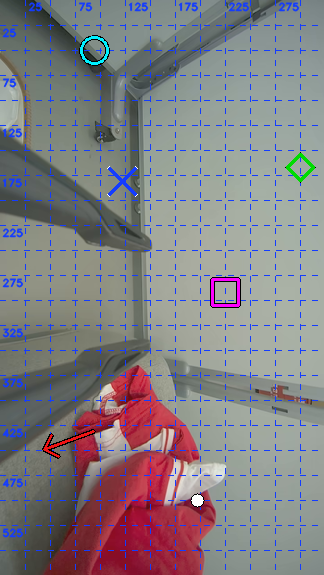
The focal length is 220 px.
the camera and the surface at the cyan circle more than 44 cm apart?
Yes
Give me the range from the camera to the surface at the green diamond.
50.1 cm
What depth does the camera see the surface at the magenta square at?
60.6 cm
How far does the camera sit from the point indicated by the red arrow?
20.7 cm
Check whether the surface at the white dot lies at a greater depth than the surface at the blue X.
No
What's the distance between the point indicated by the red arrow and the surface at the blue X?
79.6 cm
